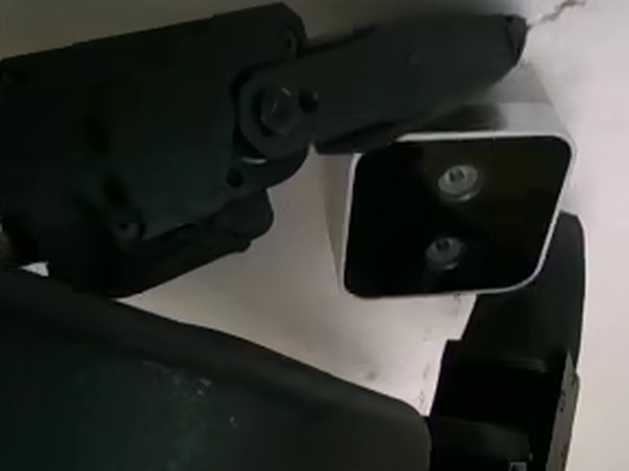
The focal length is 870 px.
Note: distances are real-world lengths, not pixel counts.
How much distance lies between the point at (27, 20) and the point at (614, 320), point to point?
Answer: 20.0 cm
At what distance from the camera does the point at (614, 320) appear?
Answer: 26.4 cm
Could you estimate how far the point at (27, 20) is from the camera?
Answer: 13.2 cm
I need to know: is the point at (128, 384) over 10 cm from the camera? Answer yes or no.
Answer: no
